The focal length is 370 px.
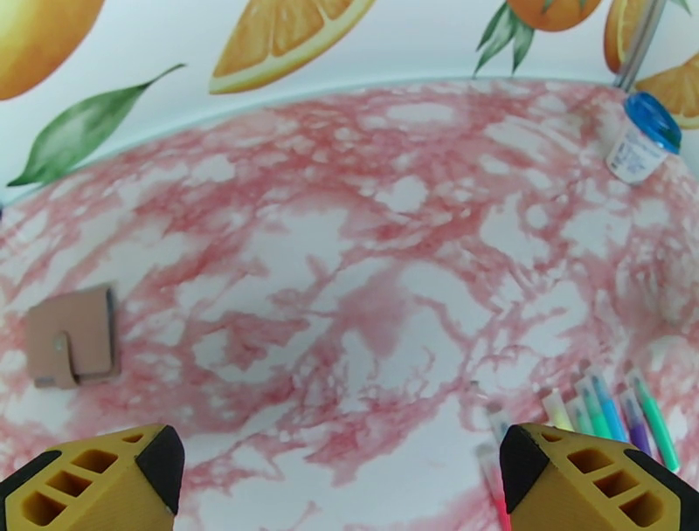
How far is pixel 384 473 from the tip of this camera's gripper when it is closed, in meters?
0.156

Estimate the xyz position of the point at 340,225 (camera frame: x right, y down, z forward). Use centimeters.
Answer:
(-0.1, -3.8, 31.1)

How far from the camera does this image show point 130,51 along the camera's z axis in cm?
29.0

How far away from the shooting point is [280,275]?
288 mm

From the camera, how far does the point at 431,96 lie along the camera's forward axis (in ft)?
1.340

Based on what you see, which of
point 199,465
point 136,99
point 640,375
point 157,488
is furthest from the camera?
point 136,99

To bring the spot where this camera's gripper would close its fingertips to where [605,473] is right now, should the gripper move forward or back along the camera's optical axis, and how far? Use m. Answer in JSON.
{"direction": "back", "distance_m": 0.036}

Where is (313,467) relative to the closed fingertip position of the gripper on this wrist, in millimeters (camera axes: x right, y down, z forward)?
(-21, 82, 129)

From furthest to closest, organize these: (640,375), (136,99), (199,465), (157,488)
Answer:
1. (136,99)
2. (640,375)
3. (199,465)
4. (157,488)

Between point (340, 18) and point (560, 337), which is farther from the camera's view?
point (340, 18)

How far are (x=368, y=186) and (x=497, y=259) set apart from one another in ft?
0.438

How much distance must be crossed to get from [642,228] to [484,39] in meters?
0.333

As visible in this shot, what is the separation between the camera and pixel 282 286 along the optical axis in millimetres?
283

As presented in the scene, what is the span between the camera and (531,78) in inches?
19.55

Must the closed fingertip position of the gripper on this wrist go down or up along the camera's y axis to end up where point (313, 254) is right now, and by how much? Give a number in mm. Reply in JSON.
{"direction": "up", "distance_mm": 61}

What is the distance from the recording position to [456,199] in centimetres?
33.0

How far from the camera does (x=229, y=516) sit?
19.8cm

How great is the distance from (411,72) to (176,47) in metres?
0.303

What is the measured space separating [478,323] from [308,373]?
0.438 ft

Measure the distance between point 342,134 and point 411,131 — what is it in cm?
7.4

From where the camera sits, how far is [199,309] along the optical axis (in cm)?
27.2

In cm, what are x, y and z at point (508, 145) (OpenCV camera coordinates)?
(18.9, -14.2, 37.2)

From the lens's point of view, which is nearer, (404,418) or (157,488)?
(157,488)

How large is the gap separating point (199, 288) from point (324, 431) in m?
0.146

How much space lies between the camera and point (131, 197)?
0.326 meters

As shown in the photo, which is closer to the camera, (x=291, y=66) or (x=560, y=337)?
(x=560, y=337)

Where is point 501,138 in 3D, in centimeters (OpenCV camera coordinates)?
(18.4, -15.2, 37.7)
